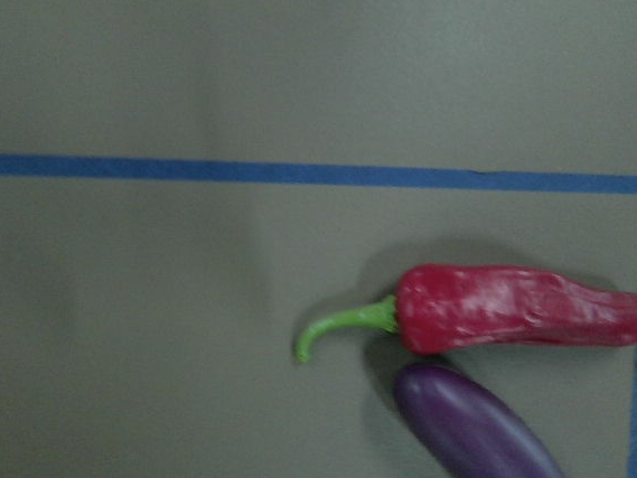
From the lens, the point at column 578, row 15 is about 11 in away.
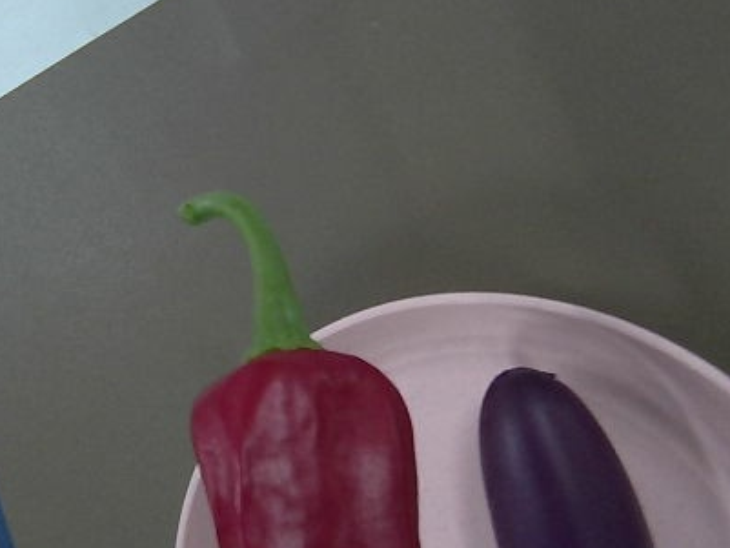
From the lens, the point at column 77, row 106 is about 12 in away.
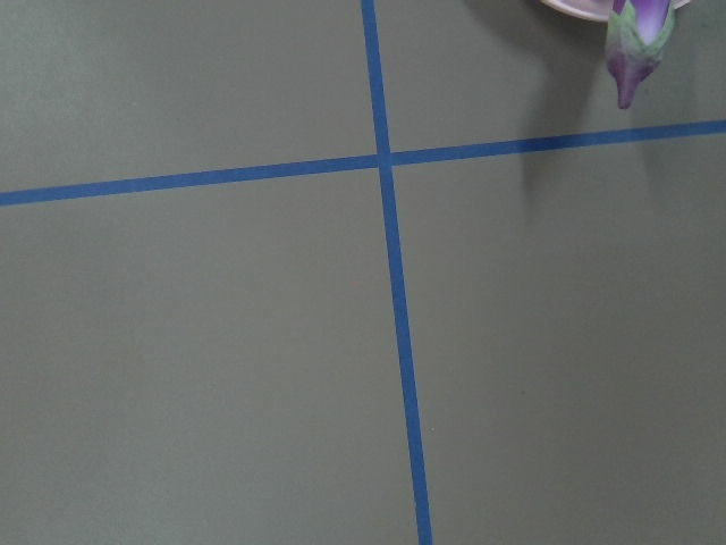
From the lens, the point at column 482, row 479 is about 16 in away.
